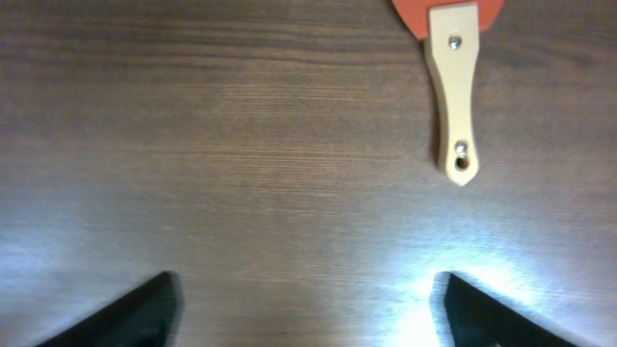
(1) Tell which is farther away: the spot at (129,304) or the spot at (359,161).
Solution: spot at (359,161)
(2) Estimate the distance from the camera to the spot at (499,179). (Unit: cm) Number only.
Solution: 25
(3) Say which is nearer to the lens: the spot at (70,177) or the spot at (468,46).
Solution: spot at (468,46)
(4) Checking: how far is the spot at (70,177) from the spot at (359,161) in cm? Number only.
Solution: 24
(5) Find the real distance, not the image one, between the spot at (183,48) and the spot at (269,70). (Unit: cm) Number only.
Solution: 7
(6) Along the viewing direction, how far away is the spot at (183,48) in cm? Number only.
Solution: 25
